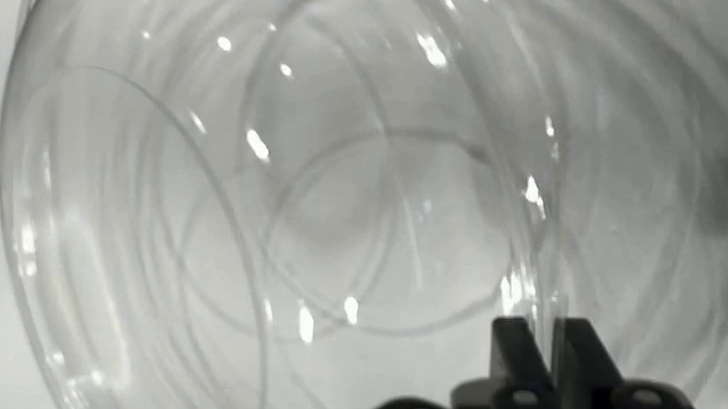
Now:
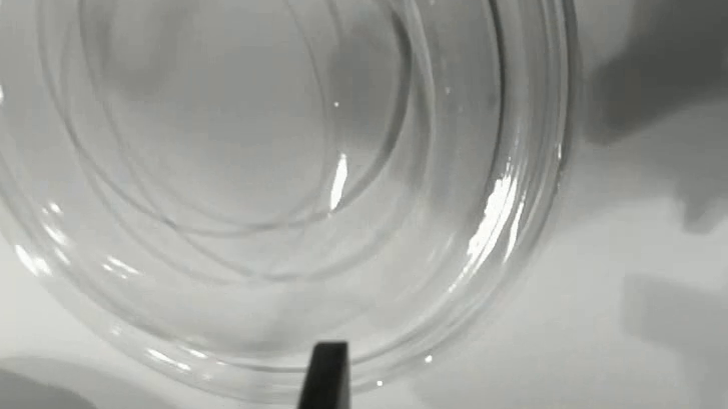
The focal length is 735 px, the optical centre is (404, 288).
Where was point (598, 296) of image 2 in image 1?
out of view
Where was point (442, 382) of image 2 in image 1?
out of view
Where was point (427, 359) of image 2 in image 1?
out of view
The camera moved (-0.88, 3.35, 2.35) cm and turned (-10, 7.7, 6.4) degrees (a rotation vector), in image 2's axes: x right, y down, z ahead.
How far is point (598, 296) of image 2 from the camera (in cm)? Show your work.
Match in image 1: out of view, so can't triangulate
Estimated depth ≈ 25.2 cm
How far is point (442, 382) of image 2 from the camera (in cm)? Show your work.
Match in image 1: out of view, so can't triangulate
Estimated depth ≈ 29.2 cm
